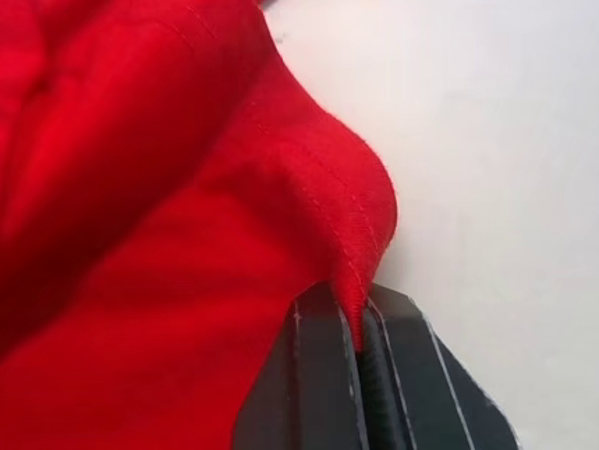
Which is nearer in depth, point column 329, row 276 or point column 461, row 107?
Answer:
Point column 329, row 276.
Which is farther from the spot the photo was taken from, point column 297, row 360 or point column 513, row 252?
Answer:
Point column 513, row 252.
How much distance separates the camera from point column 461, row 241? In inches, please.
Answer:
4.4 in.
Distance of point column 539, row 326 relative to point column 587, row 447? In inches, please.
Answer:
0.9 in.
